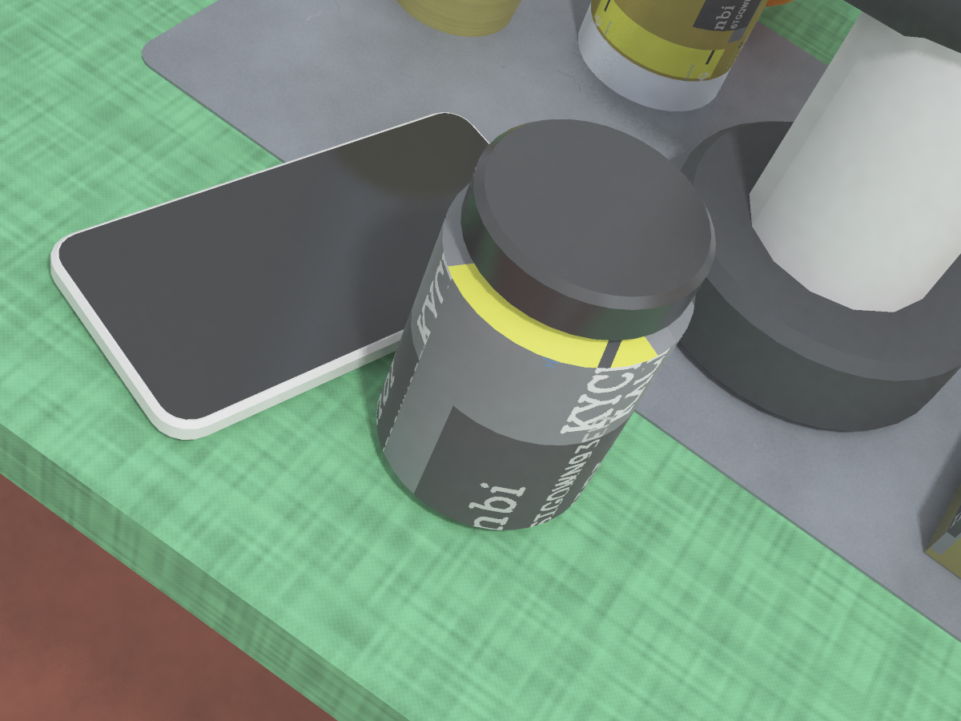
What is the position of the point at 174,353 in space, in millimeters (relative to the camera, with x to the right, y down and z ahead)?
(-82, -2, 351)

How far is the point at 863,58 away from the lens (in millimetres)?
353

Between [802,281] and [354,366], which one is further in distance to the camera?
[802,281]

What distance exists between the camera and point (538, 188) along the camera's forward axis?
0.967 ft

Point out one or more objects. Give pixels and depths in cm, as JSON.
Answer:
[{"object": "phone", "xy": [268, 274], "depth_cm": 37.7}]

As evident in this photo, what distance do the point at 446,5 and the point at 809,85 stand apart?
0.15m

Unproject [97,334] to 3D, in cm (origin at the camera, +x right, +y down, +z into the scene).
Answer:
(-10.3, -0.7, 35.2)

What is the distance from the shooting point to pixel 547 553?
35.7cm

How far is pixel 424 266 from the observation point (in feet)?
1.30

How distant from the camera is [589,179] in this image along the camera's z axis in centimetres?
30.2

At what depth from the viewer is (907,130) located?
0.35 m

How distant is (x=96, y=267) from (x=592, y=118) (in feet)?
0.64

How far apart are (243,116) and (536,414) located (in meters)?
0.17

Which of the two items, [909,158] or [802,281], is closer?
[909,158]

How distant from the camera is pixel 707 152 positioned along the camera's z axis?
42.2 cm

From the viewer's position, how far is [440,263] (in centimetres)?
30.5

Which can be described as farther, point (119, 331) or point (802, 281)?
point (802, 281)

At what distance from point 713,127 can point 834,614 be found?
7.82 inches
